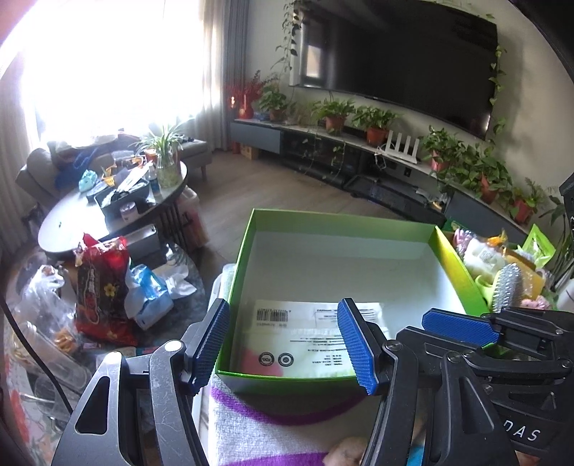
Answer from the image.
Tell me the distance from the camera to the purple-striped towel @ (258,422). 0.147 meters
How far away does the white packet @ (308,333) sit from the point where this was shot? 0.179 meters
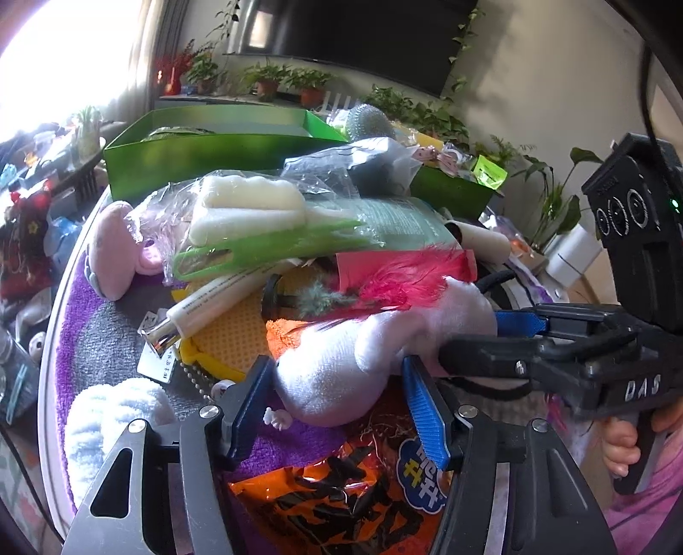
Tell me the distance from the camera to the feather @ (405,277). 0.124 meters
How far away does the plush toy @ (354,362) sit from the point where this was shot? 0.096 meters
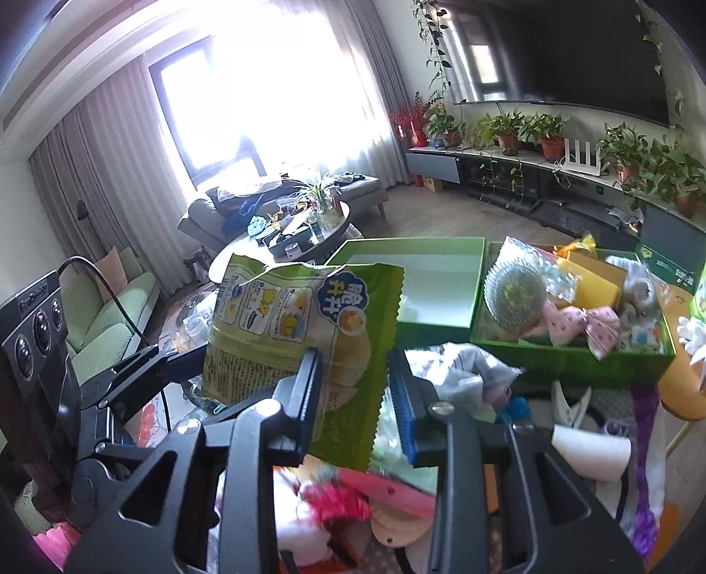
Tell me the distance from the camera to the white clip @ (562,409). 0.200 meters
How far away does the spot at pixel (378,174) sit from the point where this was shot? 2.546 meters
